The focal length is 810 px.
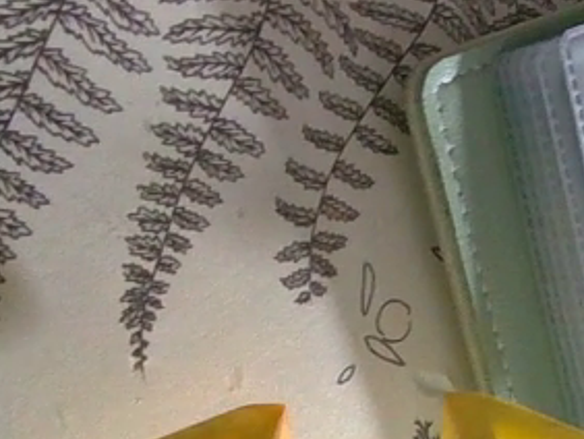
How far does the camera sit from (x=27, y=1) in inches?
3.59

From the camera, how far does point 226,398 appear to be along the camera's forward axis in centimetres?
10.5

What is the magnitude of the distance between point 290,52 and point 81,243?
0.035m

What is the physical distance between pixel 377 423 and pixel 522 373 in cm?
2.4

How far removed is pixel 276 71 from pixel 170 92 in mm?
14

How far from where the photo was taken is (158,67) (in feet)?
0.320

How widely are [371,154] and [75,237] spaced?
0.040m

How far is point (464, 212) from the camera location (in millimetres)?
109

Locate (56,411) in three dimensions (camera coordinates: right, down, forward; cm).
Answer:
(-2.7, 2.2, 9.7)

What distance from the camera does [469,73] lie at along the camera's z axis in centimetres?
10.7

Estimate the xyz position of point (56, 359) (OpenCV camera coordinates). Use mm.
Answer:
(-27, 16, 96)

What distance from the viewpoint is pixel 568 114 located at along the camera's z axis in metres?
0.105

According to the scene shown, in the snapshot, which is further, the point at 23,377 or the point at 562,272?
the point at 562,272

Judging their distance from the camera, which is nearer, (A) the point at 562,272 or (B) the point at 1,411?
(B) the point at 1,411

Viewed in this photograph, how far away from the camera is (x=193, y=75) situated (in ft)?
0.326

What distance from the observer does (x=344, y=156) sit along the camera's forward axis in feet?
0.357

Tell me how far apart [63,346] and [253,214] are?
27 millimetres

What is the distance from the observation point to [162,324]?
0.101m

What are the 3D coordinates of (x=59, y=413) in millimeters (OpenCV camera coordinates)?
(-27, 22, 97)
